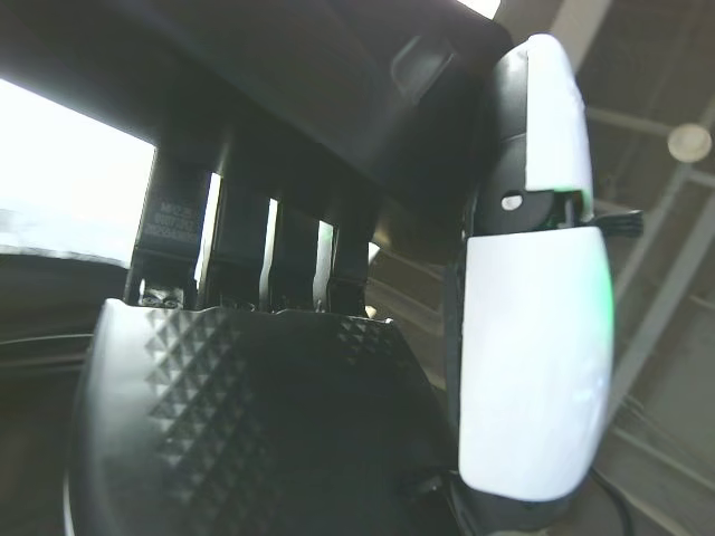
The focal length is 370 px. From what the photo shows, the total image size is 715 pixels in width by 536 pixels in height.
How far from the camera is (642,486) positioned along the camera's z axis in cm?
196.6

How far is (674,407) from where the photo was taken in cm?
184.6

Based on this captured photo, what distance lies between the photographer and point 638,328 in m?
1.754

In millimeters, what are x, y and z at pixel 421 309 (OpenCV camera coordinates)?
(265, 76, 1866)

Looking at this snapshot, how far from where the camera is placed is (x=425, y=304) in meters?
1.855

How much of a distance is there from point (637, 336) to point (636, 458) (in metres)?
0.716

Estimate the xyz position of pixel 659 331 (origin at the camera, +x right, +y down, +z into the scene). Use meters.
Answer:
(1.380, 0.173, 1.730)

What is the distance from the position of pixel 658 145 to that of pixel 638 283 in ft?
1.992

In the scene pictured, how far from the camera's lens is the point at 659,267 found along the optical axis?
1.673 meters

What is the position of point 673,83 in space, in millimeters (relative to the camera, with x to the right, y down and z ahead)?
(1288, -896, 1516)

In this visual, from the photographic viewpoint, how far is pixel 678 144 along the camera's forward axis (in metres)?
1.486

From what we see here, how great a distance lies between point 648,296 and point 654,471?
99.2 cm

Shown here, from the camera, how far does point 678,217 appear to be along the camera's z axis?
1.602 meters

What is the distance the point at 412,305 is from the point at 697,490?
180.0 centimetres

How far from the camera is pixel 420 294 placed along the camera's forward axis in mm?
1859

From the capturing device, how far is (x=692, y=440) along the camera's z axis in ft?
6.079
